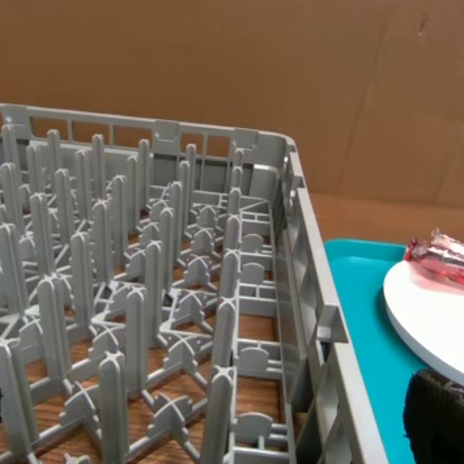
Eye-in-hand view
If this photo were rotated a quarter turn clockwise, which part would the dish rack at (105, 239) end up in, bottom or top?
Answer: Top
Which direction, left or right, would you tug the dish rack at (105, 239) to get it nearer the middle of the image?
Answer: Right
